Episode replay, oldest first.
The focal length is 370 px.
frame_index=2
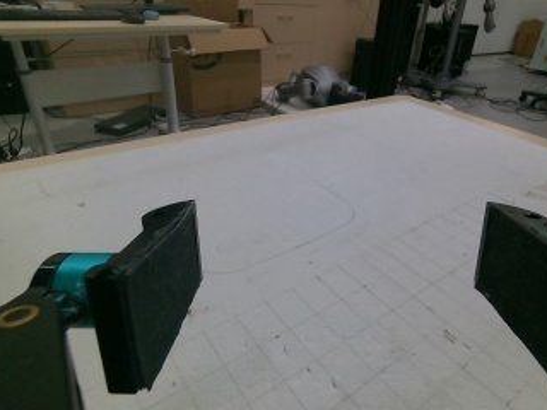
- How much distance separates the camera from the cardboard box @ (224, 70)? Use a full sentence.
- The camera is separated from the cardboard box @ (224, 70) by 238.4 cm.
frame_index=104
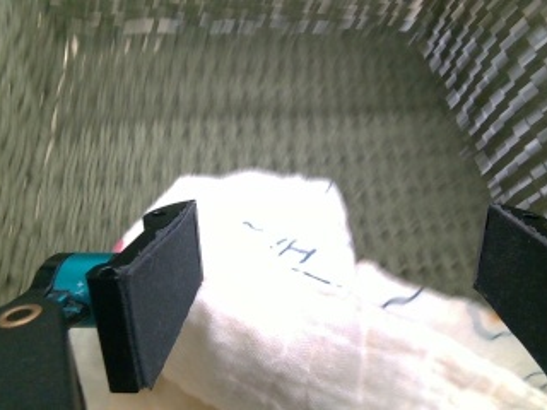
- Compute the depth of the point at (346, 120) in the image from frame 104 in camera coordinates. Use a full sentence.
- The point at (346, 120) in the image from frame 104 is at a depth of 22.9 cm.
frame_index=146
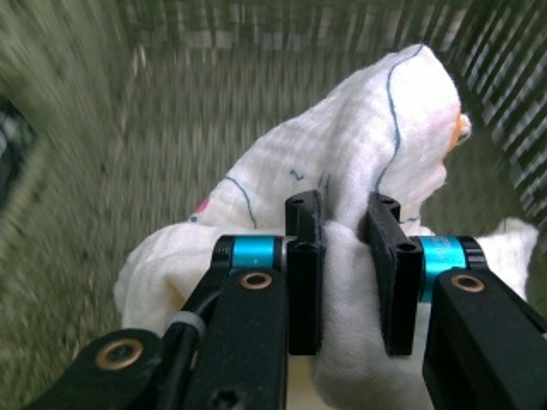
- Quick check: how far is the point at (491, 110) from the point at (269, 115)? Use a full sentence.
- Taking depth into account, the point at (491, 110) and the point at (269, 115) are 15.8 cm apart.
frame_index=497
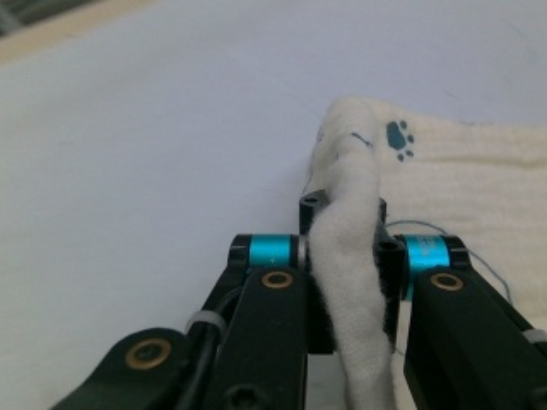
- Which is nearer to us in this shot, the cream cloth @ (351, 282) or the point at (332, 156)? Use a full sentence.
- Of the cream cloth @ (351, 282) and the point at (332, 156), the one in front from the camera's view is the cream cloth @ (351, 282).
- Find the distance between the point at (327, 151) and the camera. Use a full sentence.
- From the lens, the point at (327, 151) is about 13.2 cm away.
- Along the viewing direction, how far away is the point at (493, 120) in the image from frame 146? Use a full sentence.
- Relative to the camera, the point at (493, 120) in the image from frame 146 sits at a depth of 25.0 cm.
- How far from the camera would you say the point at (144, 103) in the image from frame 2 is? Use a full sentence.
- The photo places the point at (144, 103) in the image from frame 2 at a depth of 238.9 cm.
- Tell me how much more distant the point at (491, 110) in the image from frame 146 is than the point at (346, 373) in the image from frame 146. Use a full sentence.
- The front-to-back separation from the point at (346, 373) in the image from frame 146 back to the point at (491, 110) in the image from frame 146 is 16.8 cm.
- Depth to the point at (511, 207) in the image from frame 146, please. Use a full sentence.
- The distance from the camera to the point at (511, 207) in the image from frame 146 is 22.1 cm.
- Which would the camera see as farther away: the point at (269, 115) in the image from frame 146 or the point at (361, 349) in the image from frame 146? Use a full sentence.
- Of the point at (269, 115) in the image from frame 146 and the point at (361, 349) in the image from frame 146, the one sitting further away is the point at (269, 115) in the image from frame 146.
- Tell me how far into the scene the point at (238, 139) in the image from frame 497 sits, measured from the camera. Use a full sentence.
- From the lens, the point at (238, 139) in the image from frame 497 is about 18.0 cm away.
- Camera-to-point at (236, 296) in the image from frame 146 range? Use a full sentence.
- The point at (236, 296) in the image from frame 146 has a depth from the camera of 6.7 cm.
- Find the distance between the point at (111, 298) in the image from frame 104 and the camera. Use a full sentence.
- From the lens, the point at (111, 298) in the image from frame 104 is about 6.6 cm away.
